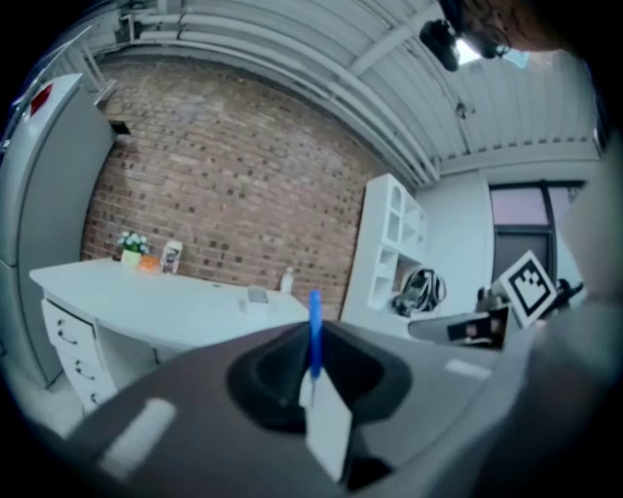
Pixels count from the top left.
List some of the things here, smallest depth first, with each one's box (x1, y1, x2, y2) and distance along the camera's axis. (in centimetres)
white bottle: [279, 267, 294, 294], 94.4 cm
black and white backpack: [391, 267, 446, 317], 103.6 cm
white shelf unit: [341, 174, 430, 338], 125.3 cm

